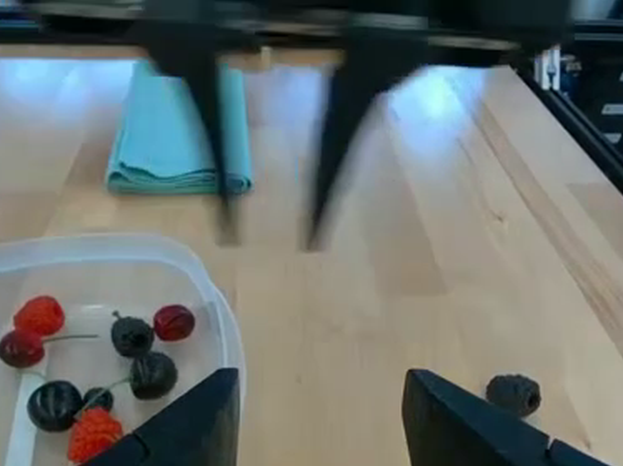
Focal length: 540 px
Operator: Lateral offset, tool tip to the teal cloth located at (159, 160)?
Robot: Left by 102mm.
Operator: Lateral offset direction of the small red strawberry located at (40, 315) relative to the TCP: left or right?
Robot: Left.
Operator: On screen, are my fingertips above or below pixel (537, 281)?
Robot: Below.
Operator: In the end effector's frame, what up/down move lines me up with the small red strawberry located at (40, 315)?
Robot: Down by 55mm.
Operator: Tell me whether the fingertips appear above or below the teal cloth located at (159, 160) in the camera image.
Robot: Below.
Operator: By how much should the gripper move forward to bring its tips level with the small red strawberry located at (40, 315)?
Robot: 187mm.
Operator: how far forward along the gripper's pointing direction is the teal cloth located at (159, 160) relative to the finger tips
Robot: 346mm.
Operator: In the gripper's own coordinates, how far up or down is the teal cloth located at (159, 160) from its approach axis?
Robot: Up by 15mm.
